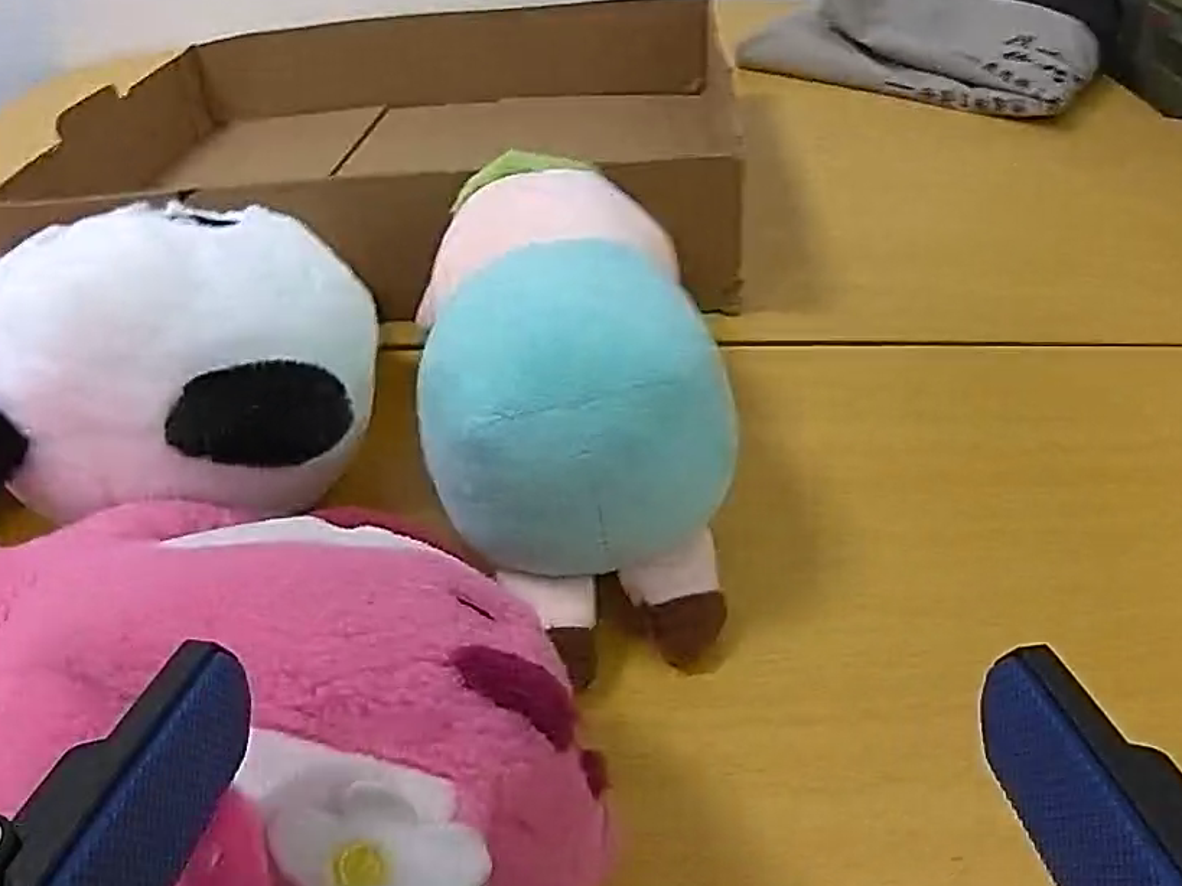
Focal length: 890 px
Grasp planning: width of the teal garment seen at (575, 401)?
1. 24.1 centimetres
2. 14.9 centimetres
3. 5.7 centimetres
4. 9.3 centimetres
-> 4
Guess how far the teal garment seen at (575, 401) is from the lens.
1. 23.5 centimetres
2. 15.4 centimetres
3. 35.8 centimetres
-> 1
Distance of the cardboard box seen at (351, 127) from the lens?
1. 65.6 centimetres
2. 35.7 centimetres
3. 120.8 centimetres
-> 1
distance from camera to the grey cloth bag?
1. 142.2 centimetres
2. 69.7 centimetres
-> 2
